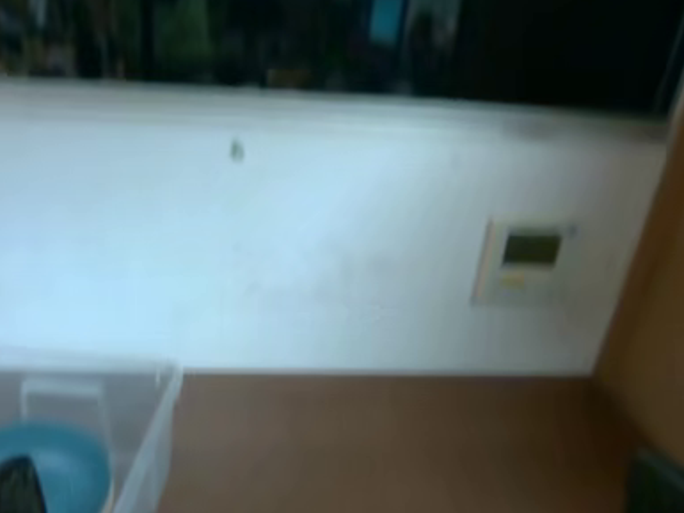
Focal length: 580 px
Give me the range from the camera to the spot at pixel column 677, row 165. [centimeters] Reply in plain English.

The camera is 77.3 cm from the spot at pixel column 677, row 165.

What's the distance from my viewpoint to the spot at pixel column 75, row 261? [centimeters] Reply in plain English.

About 74.2 cm.

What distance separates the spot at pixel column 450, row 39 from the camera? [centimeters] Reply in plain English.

Looks like 76.0 cm.

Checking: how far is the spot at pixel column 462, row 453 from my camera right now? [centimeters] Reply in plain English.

73.6 cm or so.

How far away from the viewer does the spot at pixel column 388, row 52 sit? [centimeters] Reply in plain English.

75.6 cm.

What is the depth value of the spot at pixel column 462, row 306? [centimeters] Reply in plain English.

Approximately 84.0 cm.

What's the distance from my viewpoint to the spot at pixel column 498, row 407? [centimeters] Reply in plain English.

It's about 82.8 cm away.

